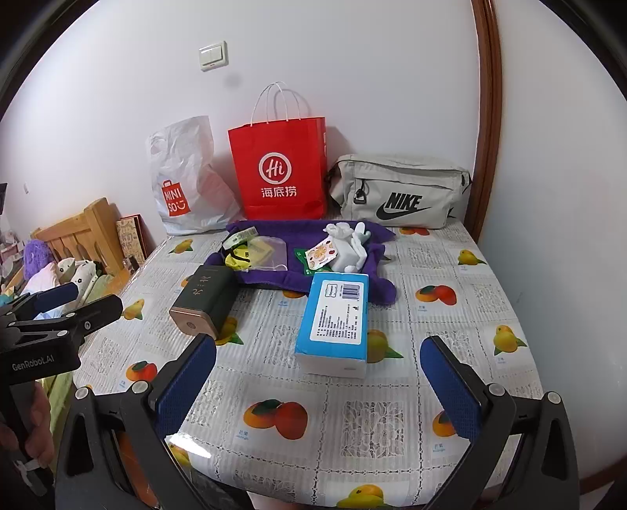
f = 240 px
(1) If the arm drove the camera straight at either of the blue tissue pack or the white toy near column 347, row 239 at the same speed, which would leave more time to stop before impact?
Solution: The white toy.
(2) Reading the photo as a north-up map, which of the blue tissue pack or the white toy would you reach first when walking in from its northern edge?
Solution: The white toy.
